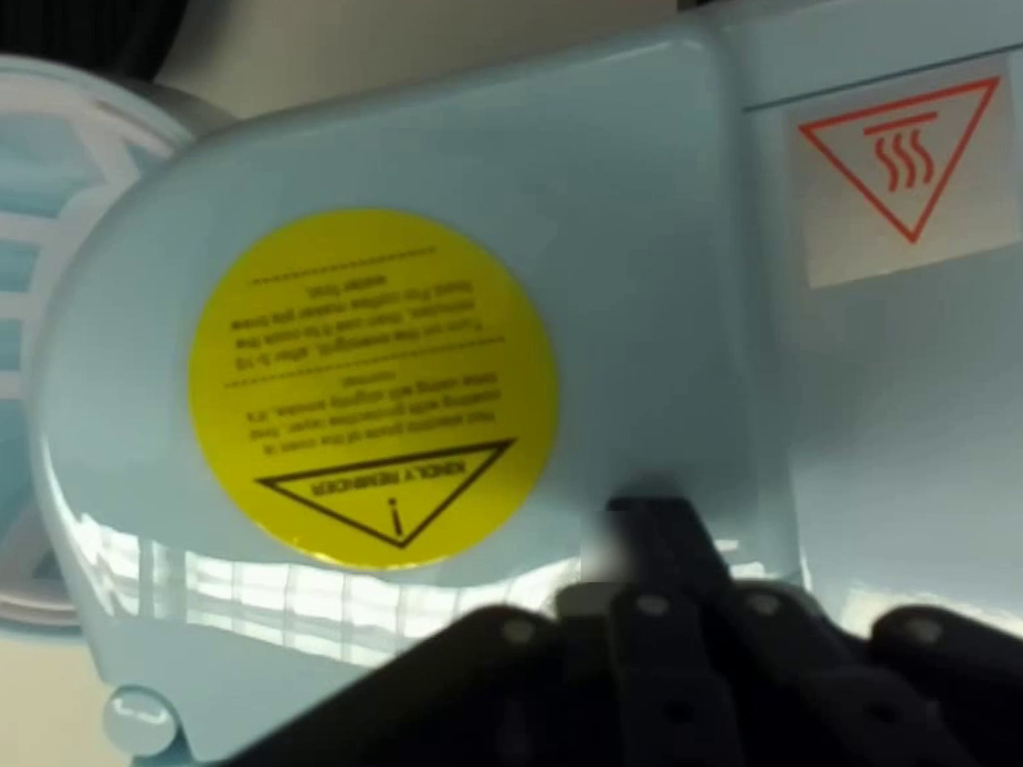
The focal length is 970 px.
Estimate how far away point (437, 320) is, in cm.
16.2
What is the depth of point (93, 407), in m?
0.172
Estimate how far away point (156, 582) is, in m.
0.181
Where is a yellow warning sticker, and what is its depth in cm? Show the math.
Pixel: (371, 379)
Edge pixels: (189, 389), (556, 389)
Apparent span = 556 - 189 = 367 px
Actual span: about 6.4 cm
Depth = focal length * actual span / apparent span = 970 * 6.4 / 367 = 16.9 cm
